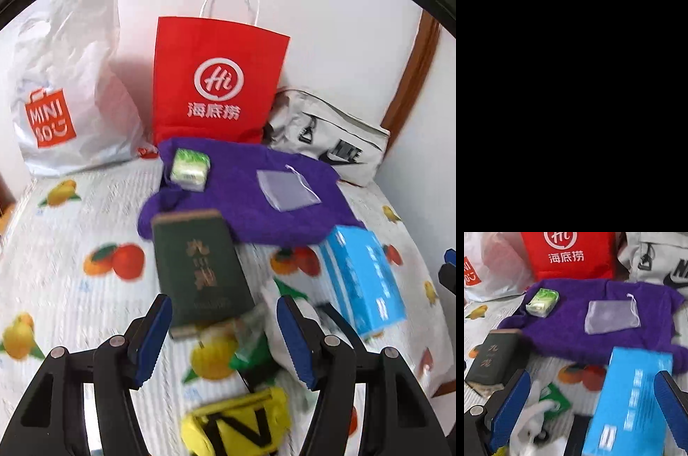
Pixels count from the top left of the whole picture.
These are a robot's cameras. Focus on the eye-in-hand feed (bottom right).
Taking depth into account, the white MINISO plastic bag at x=480, y=256 and the white crumpled bag at x=530, y=427 are 0.41 m apart.
The depth at the white MINISO plastic bag at x=480, y=256 is 0.40 m.
The small sheer pouch at x=610, y=312 measures 0.11 m across.
